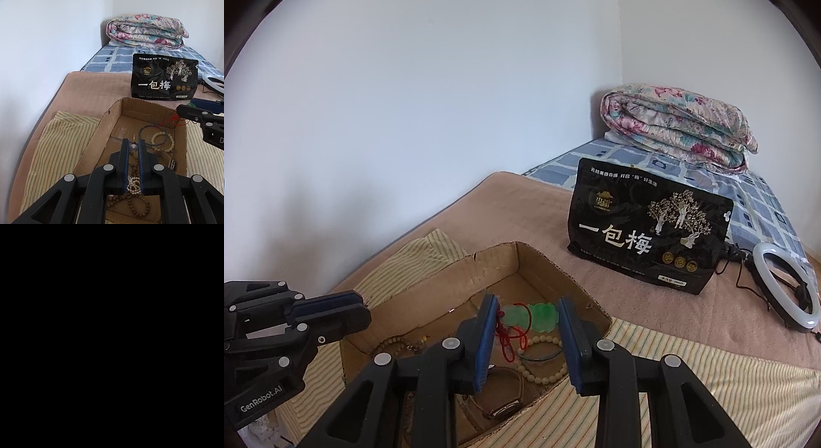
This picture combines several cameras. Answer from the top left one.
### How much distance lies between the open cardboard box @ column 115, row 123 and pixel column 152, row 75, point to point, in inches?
7.6

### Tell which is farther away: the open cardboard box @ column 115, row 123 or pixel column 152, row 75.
pixel column 152, row 75

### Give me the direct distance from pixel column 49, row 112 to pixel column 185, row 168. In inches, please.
15.8

